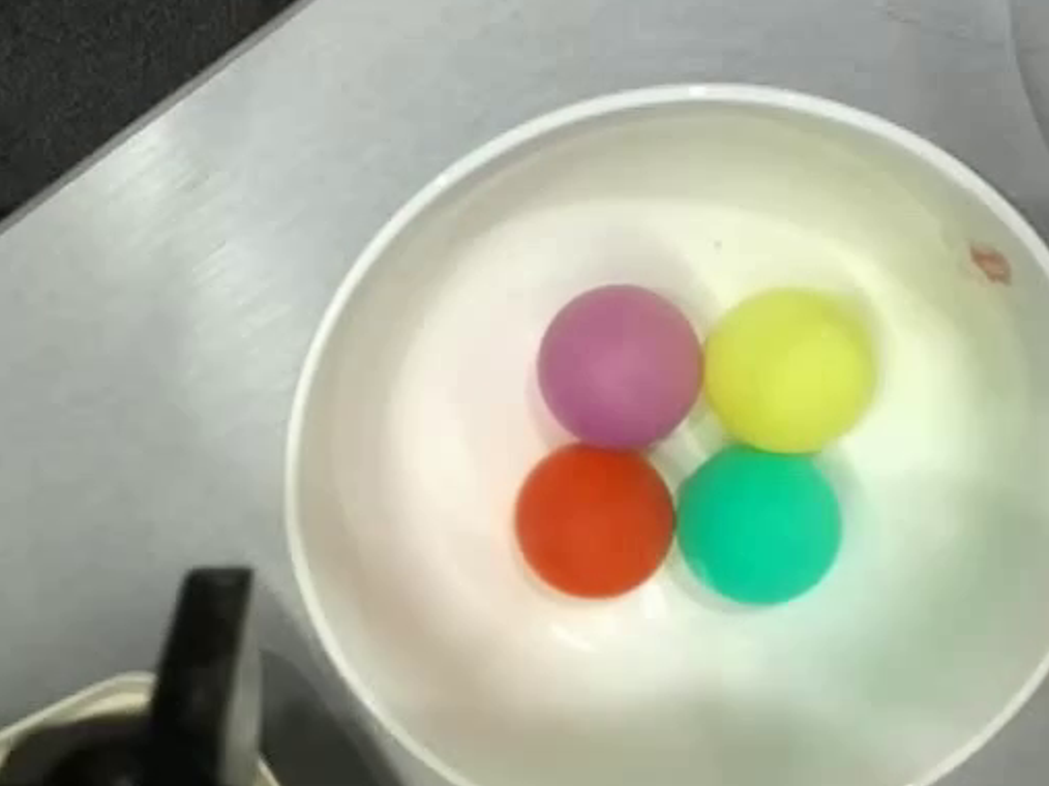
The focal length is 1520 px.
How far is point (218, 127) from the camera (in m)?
0.399
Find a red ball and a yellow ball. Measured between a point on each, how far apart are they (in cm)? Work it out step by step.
Red ball: at (592, 505), depth: about 38.5 cm
Yellow ball: at (785, 344), depth: about 35.7 cm
Offset in the image plane: about 5.7 cm
Depth offset = 38.5 - 35.7 = 2.8 cm
Straight-line distance = sqrt(offset in the image plane^2 + depth offset^2) = sqrt(5.7^2 + 2.8^2) = 6.4 cm
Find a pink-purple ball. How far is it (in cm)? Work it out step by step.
Position in the image: (619, 344)
Opposite edges: (538, 367), (700, 367)
Apparent size = 700 - 538 = 162 px
True size: about 3.9 cm
Distance = focal length * true size / apparent size = 1520 * 3.9 / 162 = 36.6 cm
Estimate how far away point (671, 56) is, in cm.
38.0
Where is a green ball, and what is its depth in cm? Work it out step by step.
Position in the image: (758, 499)
Opposite edges: (678, 514), (839, 540)
Apparent size = sqrt((839 - 678)^2 + (540 - 514)^2) = 163 px
True size: about 4.0 cm
Distance = focal length * true size / apparent size = 1520 * 4.0 / 163 = 37.3 cm
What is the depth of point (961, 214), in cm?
31.8
